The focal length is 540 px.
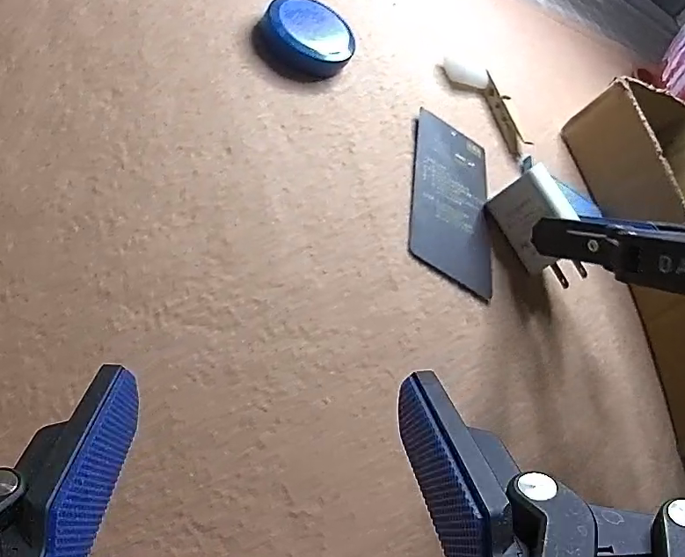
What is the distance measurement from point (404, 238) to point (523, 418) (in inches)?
3.92

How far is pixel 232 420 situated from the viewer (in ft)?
0.554

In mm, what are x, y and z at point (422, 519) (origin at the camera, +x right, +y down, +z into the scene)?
(32, 91, 190)

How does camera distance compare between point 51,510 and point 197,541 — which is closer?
point 51,510

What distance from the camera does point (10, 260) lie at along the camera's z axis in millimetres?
148

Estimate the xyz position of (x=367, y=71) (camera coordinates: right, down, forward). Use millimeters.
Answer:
(15, -109, 275)

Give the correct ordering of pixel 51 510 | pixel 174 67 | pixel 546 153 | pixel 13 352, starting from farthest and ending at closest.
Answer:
1. pixel 546 153
2. pixel 174 67
3. pixel 13 352
4. pixel 51 510

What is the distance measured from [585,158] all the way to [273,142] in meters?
0.239

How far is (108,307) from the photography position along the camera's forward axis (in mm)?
161

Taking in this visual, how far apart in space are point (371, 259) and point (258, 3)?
148 mm

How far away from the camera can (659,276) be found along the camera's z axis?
0.551 feet

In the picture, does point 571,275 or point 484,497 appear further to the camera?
point 571,275

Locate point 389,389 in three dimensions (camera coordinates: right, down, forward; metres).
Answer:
(0.018, 0.042, 0.204)

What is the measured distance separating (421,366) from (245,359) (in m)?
0.074

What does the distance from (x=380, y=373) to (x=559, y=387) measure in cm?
11.0

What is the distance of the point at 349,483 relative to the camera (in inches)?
7.13

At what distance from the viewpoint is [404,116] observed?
27.4 cm

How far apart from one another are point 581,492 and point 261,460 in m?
0.170

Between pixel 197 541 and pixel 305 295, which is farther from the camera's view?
pixel 305 295

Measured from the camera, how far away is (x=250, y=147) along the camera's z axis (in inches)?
8.44

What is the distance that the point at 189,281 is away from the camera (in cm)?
17.9

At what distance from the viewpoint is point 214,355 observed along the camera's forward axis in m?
0.174

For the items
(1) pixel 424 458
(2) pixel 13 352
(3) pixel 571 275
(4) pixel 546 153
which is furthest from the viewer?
(4) pixel 546 153
